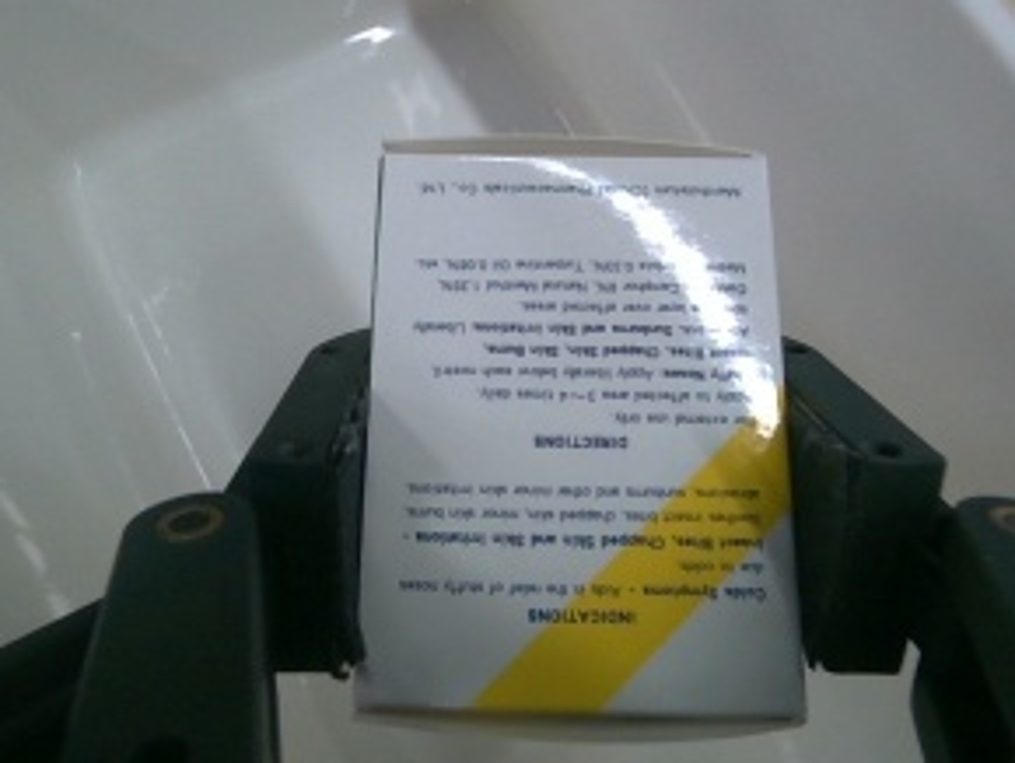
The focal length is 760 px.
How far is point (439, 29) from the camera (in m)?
0.258
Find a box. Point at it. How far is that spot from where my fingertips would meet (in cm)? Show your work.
Where the fingertips would meet: pixel (549, 386), depth ≈ 11.2 cm
Box: pixel (579, 596), depth ≈ 8.0 cm
Forward = object depth - fingertip depth = 8.0 - 11.2 = -3.2 cm
Right of the fingertips ≈ 0.1 cm
Down from the fingertips ≈ 2.0 cm
Straight-line distance = sqrt(forward^2 + right^2 + down^2) = sqrt((-3.2)^2 + 0.1^2 + 2.0^2) = 3.8 cm
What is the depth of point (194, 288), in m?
0.229
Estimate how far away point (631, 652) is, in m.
0.078
